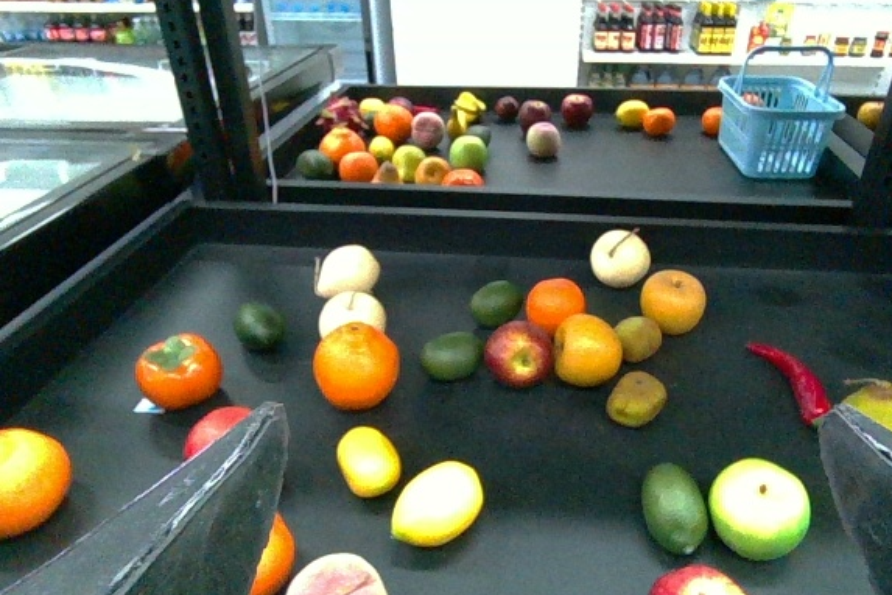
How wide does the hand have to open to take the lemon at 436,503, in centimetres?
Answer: approx. 6.5 centimeters
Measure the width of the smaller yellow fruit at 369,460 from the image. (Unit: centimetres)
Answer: approx. 5.8 centimeters
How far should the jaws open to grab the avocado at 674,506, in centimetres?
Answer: approx. 5.9 centimeters
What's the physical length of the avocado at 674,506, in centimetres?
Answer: approx. 8.6 centimeters
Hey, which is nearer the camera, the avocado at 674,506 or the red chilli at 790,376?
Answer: the avocado
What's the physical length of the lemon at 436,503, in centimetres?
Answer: approx. 9.3 centimeters
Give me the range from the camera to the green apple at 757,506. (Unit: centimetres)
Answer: approx. 55.2 centimeters
